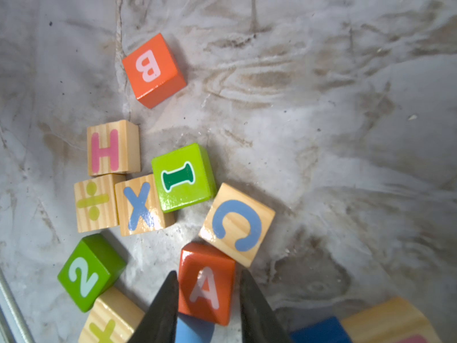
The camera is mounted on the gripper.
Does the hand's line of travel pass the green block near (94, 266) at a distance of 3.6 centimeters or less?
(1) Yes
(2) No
2
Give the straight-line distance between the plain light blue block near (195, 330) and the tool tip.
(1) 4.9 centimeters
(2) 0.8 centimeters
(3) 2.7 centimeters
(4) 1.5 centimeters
3
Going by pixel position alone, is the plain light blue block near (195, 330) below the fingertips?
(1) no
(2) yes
2
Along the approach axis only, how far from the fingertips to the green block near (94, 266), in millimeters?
15 millimeters
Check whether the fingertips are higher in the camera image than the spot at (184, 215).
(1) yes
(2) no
2
